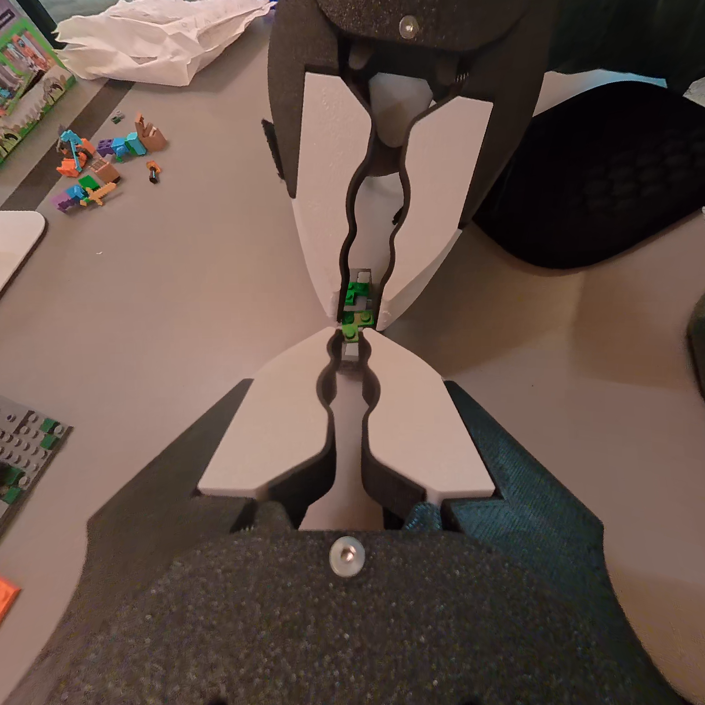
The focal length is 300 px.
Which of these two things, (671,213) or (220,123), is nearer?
(671,213)

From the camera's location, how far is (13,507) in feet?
0.581

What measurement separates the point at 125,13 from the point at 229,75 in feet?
0.408

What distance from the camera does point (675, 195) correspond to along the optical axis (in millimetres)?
187

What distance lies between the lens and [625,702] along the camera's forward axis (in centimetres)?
3.6

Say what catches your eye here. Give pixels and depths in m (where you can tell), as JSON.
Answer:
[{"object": "desk", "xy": [191, 305], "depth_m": 0.225}, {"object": "crumpled white paper bag", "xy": [160, 38], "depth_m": 0.336}, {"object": "green-edged set box", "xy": [26, 87], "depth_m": 0.350}, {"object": "small grey-and-green brick assembly", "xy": [356, 305]}]

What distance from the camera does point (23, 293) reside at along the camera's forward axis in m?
0.251

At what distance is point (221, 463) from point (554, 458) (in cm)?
16.4

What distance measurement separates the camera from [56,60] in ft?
1.242

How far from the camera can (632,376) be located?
0.166 m

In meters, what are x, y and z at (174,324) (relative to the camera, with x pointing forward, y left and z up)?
(0.220, 0.132, 0.021)

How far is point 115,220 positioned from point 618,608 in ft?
1.263

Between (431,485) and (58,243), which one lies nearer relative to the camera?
(431,485)

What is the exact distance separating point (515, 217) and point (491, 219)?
0.051 ft

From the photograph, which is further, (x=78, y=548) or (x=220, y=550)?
(x=78, y=548)

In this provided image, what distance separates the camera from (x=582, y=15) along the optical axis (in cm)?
16.6

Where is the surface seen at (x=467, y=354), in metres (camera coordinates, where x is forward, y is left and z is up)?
(0.183, -0.071, -0.001)

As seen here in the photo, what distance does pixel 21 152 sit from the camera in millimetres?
345
